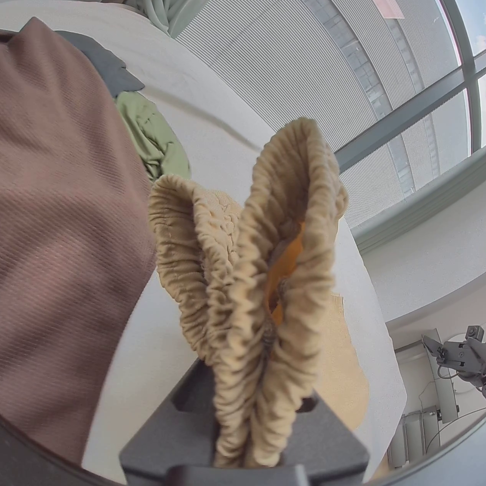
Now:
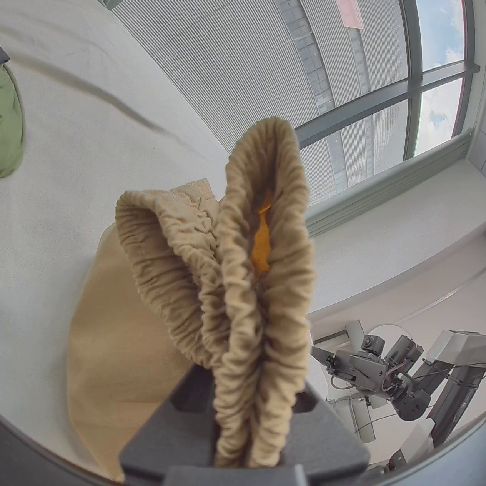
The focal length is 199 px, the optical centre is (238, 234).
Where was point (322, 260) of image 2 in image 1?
[397, 267]
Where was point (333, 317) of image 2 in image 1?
[409, 327]
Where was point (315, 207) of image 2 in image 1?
[387, 212]
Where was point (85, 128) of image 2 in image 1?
[215, 156]
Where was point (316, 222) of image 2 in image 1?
[389, 226]
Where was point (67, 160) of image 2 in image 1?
[215, 186]
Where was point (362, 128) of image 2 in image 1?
[425, 125]
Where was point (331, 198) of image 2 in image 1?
[403, 200]
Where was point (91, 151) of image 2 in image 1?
[226, 177]
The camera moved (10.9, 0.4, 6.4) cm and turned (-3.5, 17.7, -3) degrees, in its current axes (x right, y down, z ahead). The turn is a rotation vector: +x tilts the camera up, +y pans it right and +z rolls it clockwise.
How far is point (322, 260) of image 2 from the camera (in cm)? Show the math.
Match in image 1: (397, 267)
Lens distortion: too large to triangulate
Depth ≈ 202.3 cm
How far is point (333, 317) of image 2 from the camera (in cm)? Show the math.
Match in image 1: (409, 327)
Lens distortion: too large to triangulate
Depth ≈ 224.4 cm
